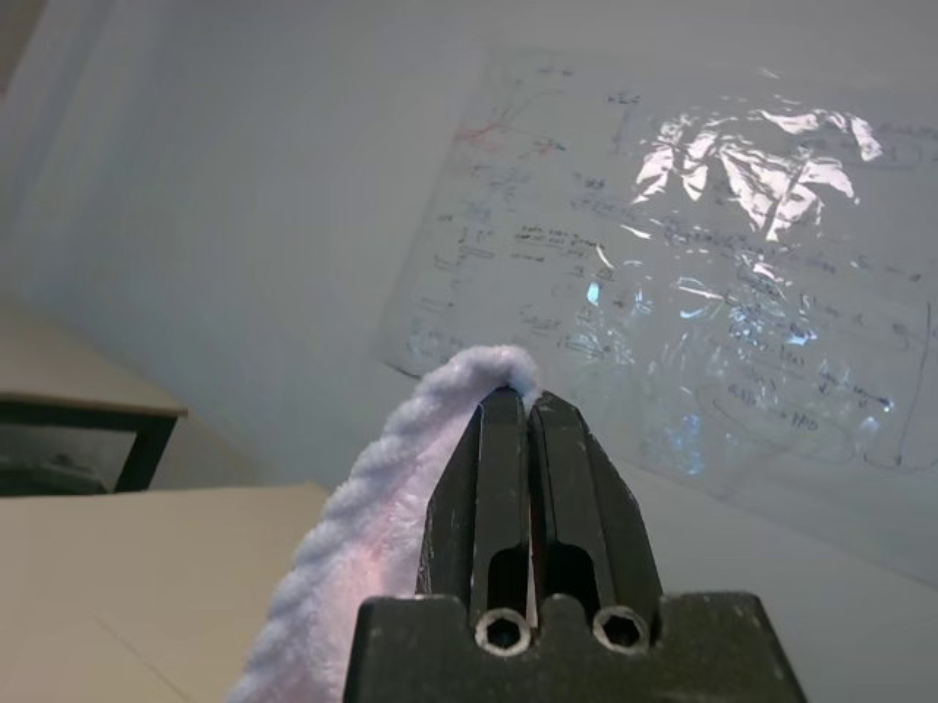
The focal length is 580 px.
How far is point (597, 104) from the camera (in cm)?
126.9
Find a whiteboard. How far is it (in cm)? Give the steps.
Pixel: (701, 242)
Edge pixels: (652, 470), (799, 80)
Apparent size = √((799 − 652)² + (470 − 80)²) = 417 px
True size ≈ 80.6 cm
Depth = focal length × true size / apparent size = 580 × 80.6 / 417 = 112.1 cm
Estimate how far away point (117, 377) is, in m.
1.33
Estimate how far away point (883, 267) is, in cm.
99.7
